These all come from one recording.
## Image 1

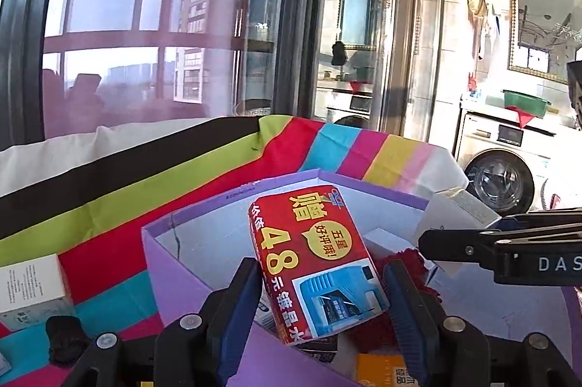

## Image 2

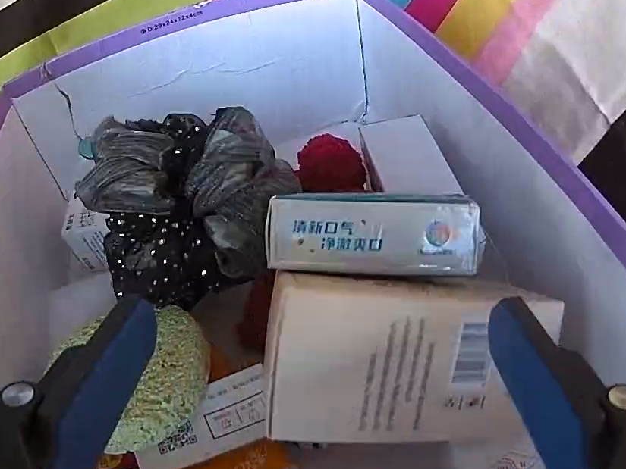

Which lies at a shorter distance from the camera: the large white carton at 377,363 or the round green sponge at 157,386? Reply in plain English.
The large white carton, by the look of it.
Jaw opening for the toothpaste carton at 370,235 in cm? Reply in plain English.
Probably around 2.7 cm.
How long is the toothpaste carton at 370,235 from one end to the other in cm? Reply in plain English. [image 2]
I make the toothpaste carton at 370,235 about 7.2 cm.
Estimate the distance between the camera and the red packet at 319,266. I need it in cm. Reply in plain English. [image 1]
Maybe 10.7 cm.
